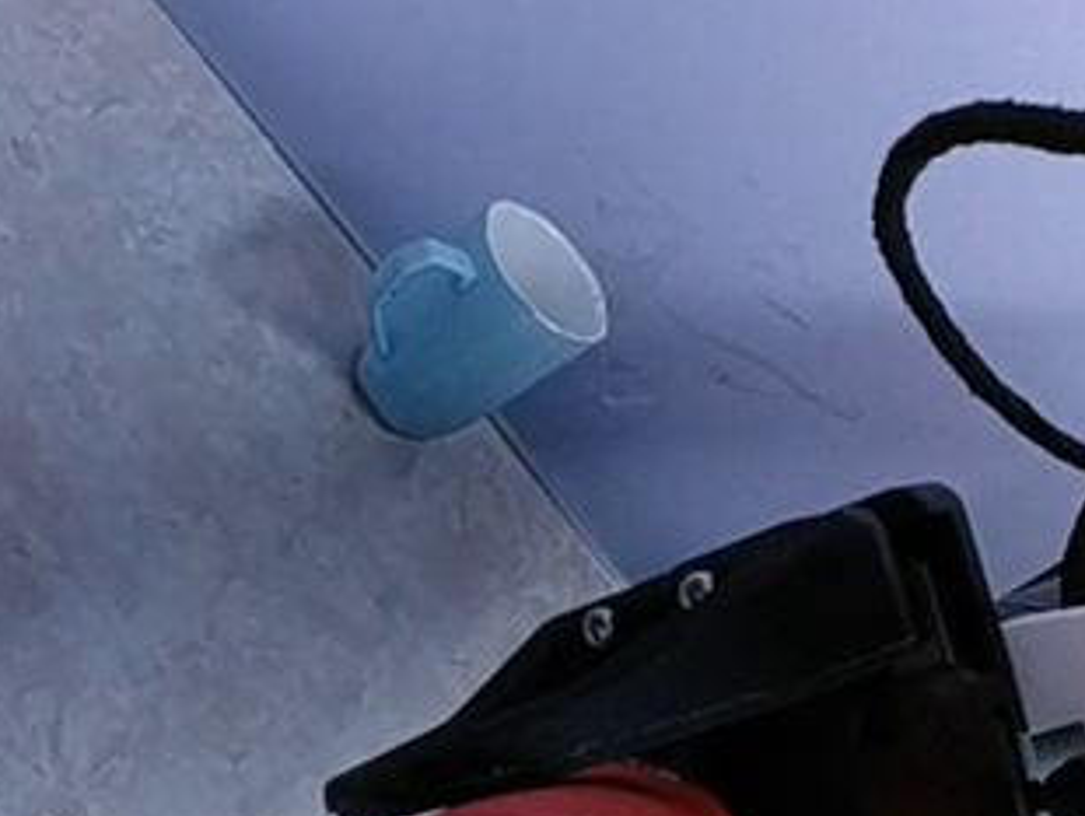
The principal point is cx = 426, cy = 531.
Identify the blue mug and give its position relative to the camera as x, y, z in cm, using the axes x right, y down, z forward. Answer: (2.3, -9.5, 55.5)
